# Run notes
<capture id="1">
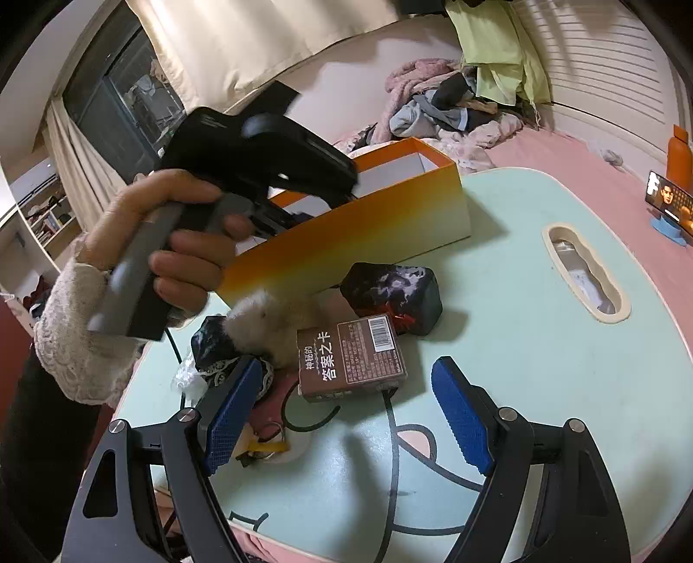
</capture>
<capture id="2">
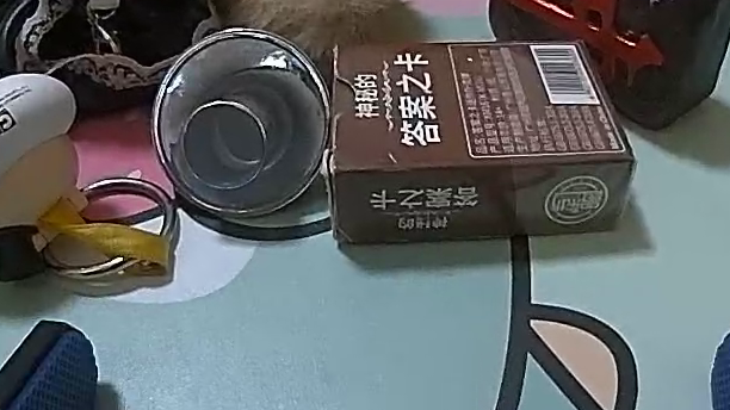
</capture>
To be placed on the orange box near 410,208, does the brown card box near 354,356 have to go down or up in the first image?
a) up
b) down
a)
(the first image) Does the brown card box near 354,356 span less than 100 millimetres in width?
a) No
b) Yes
b)
